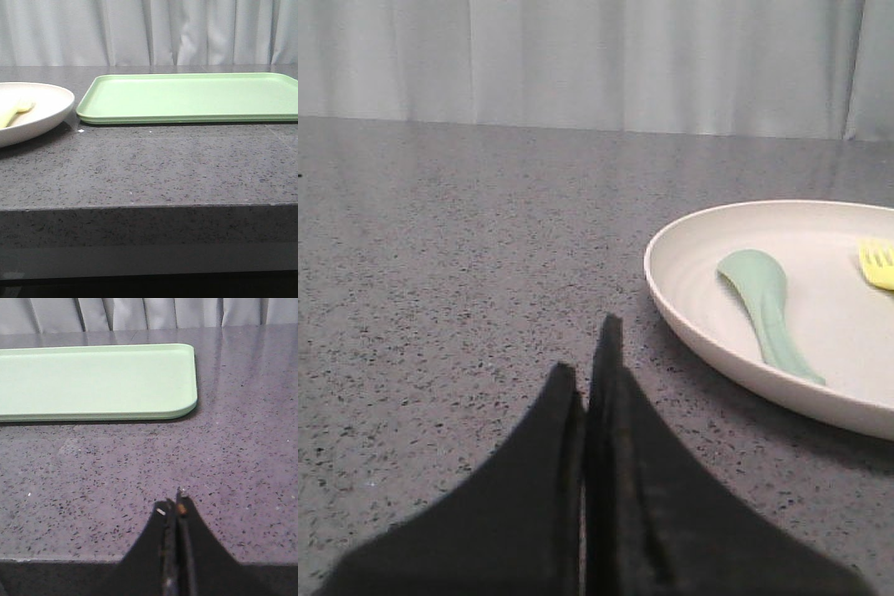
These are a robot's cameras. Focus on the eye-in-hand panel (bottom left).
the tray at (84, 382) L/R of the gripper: left
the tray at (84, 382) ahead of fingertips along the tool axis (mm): 321
